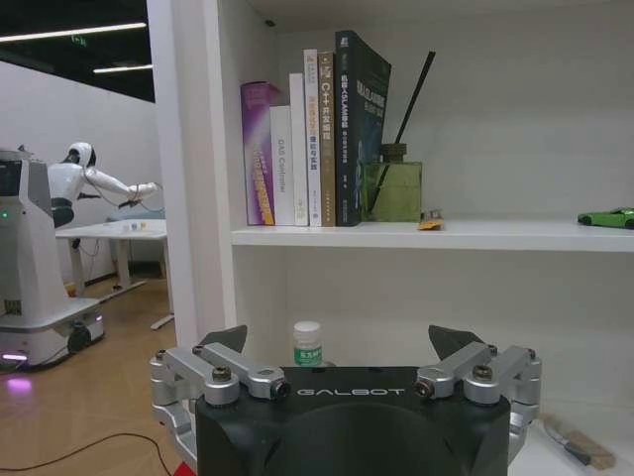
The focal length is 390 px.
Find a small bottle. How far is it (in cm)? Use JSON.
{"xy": [307, 331], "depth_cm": 55.8}
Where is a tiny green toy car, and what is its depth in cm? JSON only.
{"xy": [612, 217], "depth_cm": 48.5}
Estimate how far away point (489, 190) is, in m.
0.673
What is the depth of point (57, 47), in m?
5.794
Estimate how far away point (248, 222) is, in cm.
58.8
